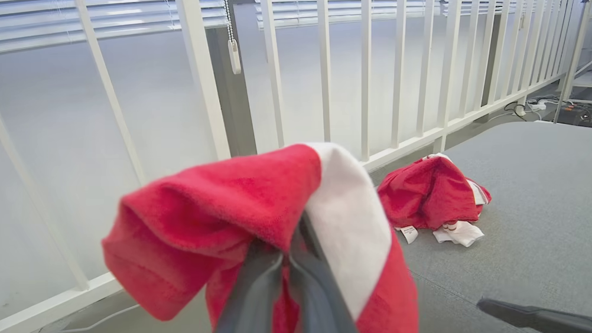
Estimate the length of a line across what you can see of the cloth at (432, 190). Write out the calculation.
Real span ≈ 12.1 cm
Edge pixels: (422, 158), (444, 224)
Apparent span = sqrt((444 - 422)^2 + (224 - 158)^2) = 70 px
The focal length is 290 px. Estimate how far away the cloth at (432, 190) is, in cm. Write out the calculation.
Distance from the camera = focal length * real span / apparent span = 290 * 12.1 / 70 = 50.1 cm
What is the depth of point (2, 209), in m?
0.709
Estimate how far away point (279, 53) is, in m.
1.008
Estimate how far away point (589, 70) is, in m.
2.005
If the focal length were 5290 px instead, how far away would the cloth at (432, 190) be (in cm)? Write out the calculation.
Distance from the camera = focal length * real span / apparent span = 5290 * 12.1 / 70 = 914.4 cm
